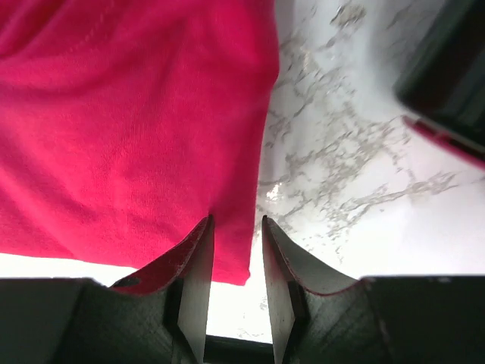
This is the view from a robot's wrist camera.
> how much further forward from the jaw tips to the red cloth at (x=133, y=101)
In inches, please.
1.4
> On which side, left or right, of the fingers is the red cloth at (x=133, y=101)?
left
